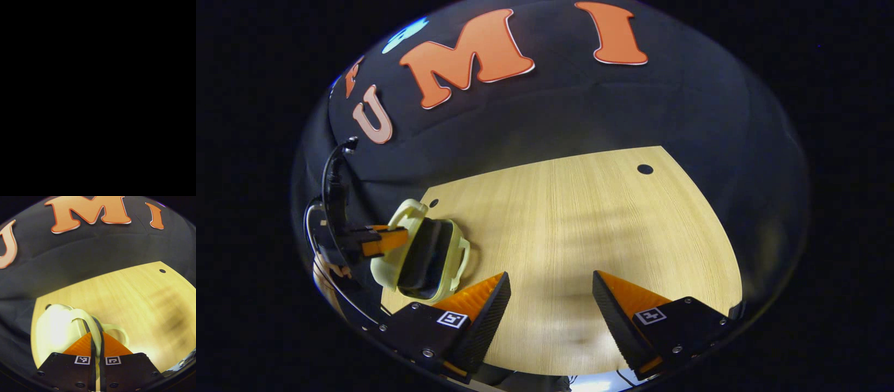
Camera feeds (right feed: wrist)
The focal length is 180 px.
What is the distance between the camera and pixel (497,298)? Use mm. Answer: About 107mm
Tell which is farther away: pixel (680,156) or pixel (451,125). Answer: Pixel (680,156)
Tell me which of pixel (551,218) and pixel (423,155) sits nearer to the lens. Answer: Pixel (551,218)
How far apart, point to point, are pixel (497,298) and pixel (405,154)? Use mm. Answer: About 749mm
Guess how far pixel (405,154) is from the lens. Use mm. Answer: About 527mm
